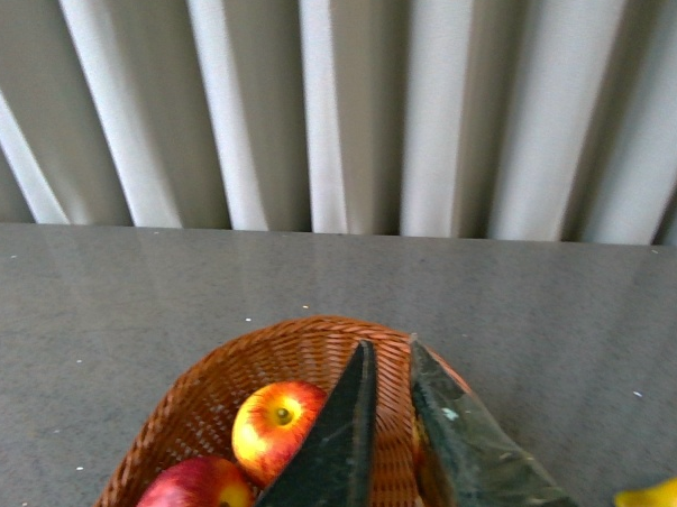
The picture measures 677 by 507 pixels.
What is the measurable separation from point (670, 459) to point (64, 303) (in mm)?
632

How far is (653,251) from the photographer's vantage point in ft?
1.97

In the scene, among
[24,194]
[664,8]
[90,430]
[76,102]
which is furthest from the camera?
[24,194]

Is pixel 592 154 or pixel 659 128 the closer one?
pixel 659 128

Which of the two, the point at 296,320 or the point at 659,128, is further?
the point at 659,128

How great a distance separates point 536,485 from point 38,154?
0.71 meters

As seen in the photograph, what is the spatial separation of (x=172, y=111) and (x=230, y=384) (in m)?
0.39

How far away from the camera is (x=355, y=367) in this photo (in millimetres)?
86

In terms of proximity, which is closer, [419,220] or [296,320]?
[296,320]

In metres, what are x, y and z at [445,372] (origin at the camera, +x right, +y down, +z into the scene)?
(0.021, 0.023, 0.086)

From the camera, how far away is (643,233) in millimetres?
586

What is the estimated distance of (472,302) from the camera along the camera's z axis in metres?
0.52

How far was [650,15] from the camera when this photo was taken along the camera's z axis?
1.536 ft

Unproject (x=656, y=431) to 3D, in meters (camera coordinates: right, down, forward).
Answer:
(0.266, 0.149, 0.365)

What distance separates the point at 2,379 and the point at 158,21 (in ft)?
1.39

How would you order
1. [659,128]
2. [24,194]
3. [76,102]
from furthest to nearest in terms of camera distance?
1. [24,194]
2. [76,102]
3. [659,128]

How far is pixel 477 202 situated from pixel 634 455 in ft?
1.18

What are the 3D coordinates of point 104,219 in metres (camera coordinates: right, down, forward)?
(-0.365, -0.053, 0.702)

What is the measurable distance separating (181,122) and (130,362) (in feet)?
1.07

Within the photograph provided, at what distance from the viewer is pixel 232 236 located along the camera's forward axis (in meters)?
0.67

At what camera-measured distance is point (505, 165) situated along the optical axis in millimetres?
575

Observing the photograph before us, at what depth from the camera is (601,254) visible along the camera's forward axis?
1.961 feet

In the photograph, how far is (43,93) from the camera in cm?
57.0
